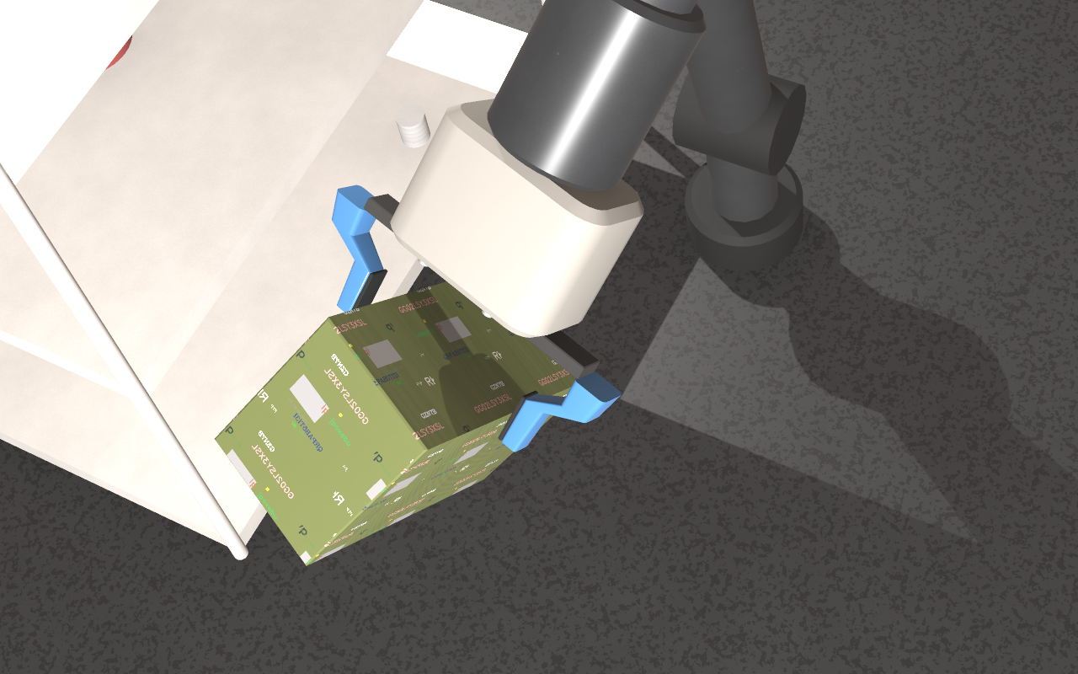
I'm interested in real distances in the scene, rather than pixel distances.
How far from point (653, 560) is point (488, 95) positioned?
0.341 metres

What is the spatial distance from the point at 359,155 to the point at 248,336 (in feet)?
0.476

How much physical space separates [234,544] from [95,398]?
143 mm

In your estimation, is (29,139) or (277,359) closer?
(29,139)

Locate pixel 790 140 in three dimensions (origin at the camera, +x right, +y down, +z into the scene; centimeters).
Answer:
(14.2, -11.1, 102.2)

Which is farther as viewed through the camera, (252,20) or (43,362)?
(43,362)

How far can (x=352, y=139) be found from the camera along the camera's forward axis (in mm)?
1169

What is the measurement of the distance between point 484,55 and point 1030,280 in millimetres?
381

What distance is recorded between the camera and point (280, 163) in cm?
93.8

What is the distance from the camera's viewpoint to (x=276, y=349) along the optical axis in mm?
1093

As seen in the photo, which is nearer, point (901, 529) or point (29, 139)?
point (29, 139)

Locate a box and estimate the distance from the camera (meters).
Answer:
(384, 416), 0.672 meters

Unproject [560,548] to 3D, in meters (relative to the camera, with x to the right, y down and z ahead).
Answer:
(0.012, 0.119, 1.018)

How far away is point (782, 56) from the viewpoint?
46.36 inches

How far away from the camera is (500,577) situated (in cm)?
101.3

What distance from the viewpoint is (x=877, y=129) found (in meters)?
1.138

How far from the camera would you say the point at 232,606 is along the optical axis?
1025 millimetres

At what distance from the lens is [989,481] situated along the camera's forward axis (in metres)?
1.006
